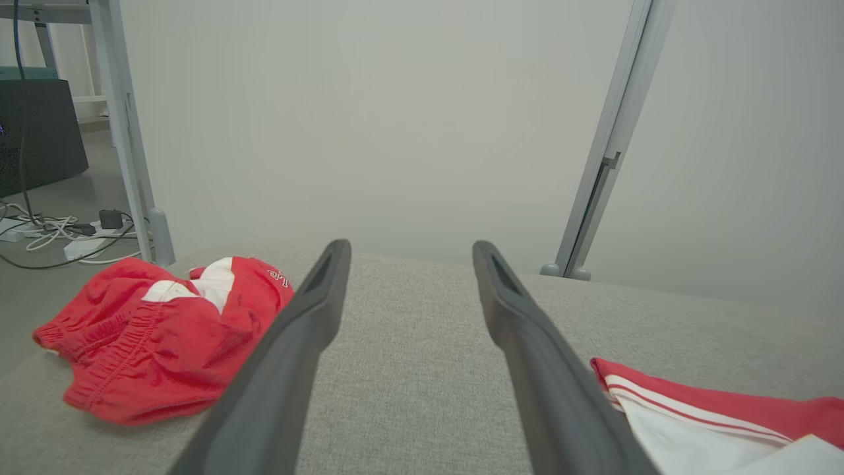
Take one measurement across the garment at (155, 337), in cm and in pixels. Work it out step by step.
Real size ≈ 17.8 cm
Edges: (79, 408), (242, 258)
Apparent size = √((242 − 79)² + (408 − 258)²) = 222 px
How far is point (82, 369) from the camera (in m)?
0.227
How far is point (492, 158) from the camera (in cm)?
66.1
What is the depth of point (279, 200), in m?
0.752
